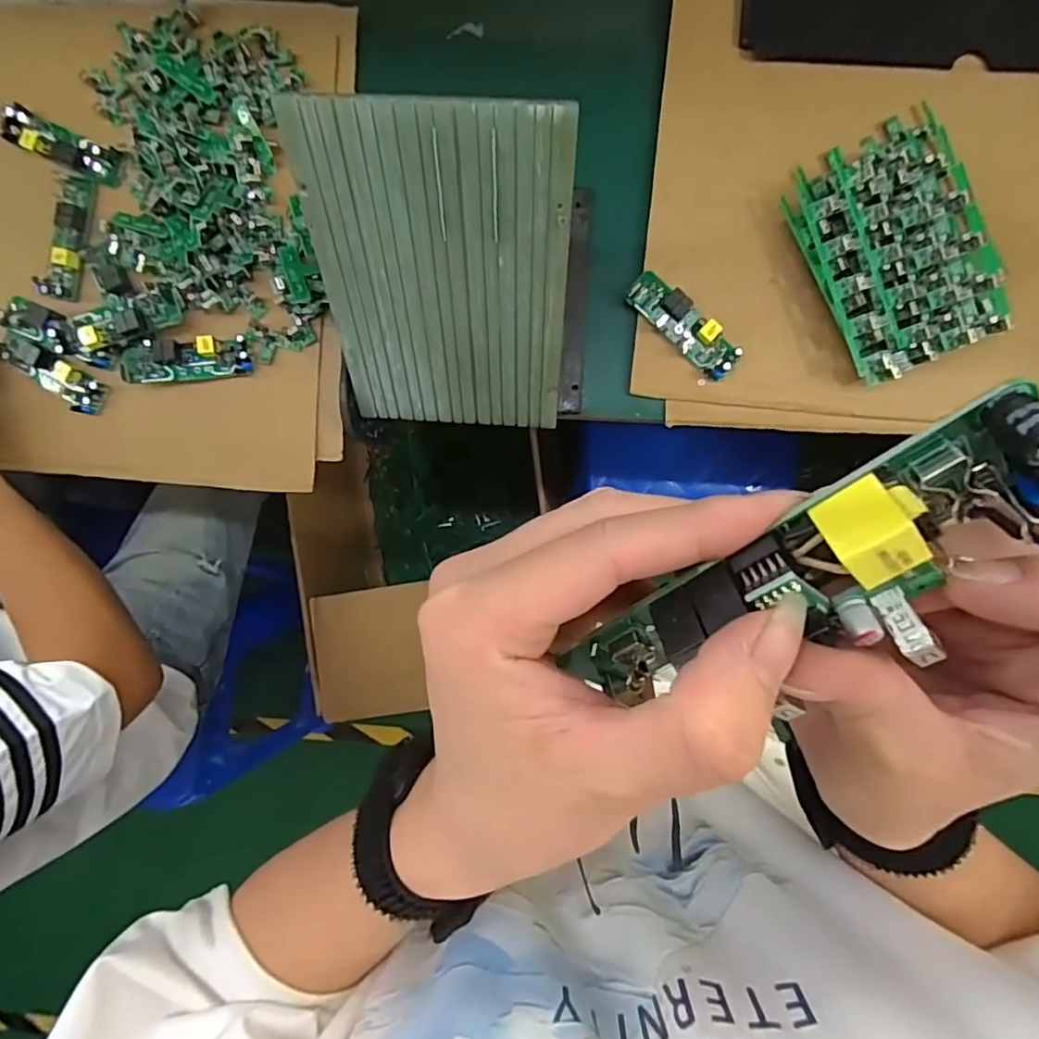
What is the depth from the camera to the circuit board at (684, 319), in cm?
50.5
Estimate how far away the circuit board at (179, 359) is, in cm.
53.3
